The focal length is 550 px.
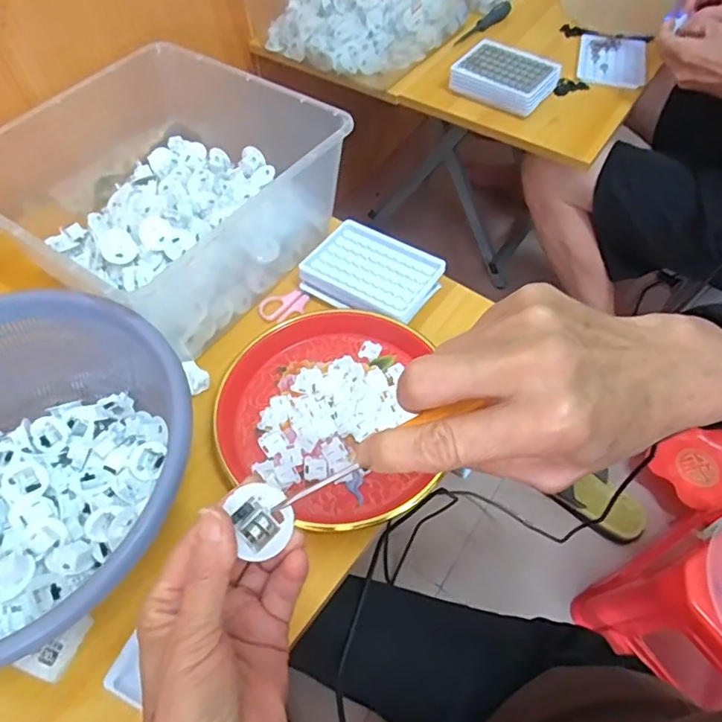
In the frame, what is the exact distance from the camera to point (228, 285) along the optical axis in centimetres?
58.2

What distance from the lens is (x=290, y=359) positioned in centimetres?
56.2

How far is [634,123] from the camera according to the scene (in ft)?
3.235

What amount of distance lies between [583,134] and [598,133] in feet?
0.060

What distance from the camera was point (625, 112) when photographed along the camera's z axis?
78.0cm

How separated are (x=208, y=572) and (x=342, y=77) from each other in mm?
799

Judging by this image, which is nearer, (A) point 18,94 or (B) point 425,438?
(B) point 425,438

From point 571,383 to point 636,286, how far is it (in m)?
1.264

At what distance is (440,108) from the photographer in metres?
0.798

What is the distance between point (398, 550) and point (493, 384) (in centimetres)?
79.7

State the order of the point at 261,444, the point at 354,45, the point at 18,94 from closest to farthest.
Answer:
1. the point at 261,444
2. the point at 18,94
3. the point at 354,45

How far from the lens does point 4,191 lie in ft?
2.390

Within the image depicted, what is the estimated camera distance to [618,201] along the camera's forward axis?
81.4cm

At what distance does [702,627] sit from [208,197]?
0.755m

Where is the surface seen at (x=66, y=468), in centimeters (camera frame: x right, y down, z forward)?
(-25.8, 9.4, 47.9)

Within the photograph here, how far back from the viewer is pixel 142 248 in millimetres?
559

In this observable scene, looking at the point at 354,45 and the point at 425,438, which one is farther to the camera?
the point at 354,45

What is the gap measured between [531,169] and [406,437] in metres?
0.789

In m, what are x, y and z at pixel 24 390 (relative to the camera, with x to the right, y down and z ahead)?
(-0.318, 0.028, 0.517)

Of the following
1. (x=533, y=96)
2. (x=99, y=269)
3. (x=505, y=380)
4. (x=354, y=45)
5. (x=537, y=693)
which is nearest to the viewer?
(x=505, y=380)

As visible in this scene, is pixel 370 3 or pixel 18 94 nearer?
pixel 18 94

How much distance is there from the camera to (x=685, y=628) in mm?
654

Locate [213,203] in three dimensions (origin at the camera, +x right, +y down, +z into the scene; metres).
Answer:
(-0.164, -0.176, 0.612)
